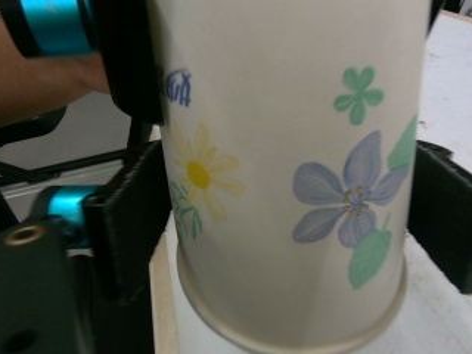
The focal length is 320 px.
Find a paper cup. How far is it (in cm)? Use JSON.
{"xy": [289, 75], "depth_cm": 6.0}
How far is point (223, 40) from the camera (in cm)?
6.0
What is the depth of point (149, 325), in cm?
20.6
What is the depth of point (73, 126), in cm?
161.1
